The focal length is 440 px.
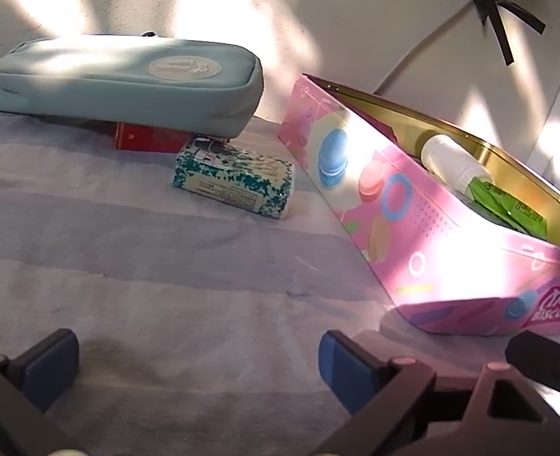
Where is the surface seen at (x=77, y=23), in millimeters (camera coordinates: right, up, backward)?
(-196, 211, -375)

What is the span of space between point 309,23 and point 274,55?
55 mm

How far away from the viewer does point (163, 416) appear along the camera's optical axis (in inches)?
5.43

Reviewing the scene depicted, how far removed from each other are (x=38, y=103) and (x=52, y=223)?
136 millimetres

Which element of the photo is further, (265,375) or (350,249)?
(350,249)

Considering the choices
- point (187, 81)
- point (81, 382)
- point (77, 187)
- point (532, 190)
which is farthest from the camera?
point (532, 190)

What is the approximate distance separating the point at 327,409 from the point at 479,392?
0.096 metres

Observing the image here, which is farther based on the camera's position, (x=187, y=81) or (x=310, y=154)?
(x=310, y=154)

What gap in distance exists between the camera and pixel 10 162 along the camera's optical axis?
232 millimetres

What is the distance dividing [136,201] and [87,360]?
0.397 feet

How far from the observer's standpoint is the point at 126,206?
0.237m

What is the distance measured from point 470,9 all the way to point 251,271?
1.632 feet

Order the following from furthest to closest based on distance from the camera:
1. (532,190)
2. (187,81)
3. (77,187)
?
(532,190)
(187,81)
(77,187)

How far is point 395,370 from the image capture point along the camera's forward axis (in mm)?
101

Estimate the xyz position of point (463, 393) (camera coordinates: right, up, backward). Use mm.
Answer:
(44, -37, -90)

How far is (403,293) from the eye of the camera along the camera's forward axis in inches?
9.62

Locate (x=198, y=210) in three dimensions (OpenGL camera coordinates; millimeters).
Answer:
(-49, 10, -261)

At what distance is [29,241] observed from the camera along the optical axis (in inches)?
7.19

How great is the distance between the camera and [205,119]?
0.969 feet

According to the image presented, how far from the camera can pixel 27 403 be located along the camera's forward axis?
0.068m

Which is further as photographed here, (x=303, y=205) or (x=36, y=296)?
(x=303, y=205)

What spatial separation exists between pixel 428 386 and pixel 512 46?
63.8cm

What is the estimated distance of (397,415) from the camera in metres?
0.076
